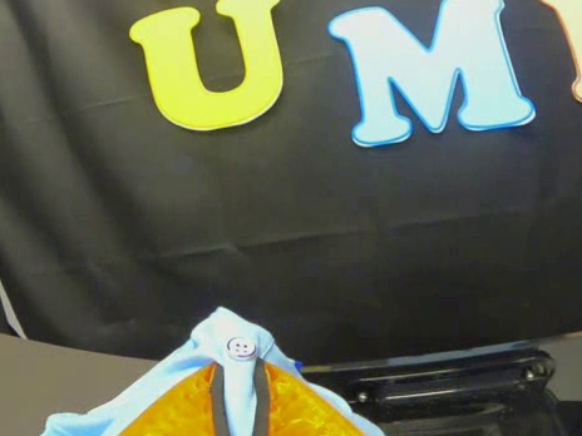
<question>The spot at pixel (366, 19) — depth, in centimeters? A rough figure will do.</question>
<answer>roughly 70cm</answer>
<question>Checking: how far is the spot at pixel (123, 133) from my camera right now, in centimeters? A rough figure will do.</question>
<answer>roughly 81cm</answer>
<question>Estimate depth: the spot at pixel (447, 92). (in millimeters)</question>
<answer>roughly 701mm</answer>
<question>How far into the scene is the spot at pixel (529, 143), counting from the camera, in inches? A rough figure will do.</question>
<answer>roughly 27in</answer>
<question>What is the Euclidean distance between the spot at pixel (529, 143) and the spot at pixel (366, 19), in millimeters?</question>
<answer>roughly 417mm</answer>
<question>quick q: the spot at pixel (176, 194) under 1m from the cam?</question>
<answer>yes</answer>
